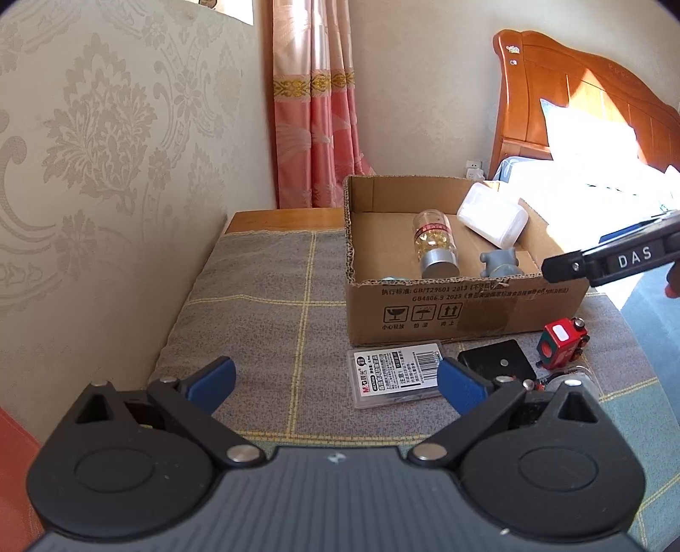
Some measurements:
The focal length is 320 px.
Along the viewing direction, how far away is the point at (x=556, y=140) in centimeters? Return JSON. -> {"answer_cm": 102.5}
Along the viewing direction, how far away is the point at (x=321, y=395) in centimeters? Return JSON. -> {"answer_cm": 25.4}
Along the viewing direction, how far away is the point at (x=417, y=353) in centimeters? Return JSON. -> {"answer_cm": 27.0}
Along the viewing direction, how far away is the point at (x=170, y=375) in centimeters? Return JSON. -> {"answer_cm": 25.5}
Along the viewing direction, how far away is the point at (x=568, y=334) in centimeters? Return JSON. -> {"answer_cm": 22.6}
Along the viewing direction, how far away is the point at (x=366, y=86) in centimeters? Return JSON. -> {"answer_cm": 118.0}
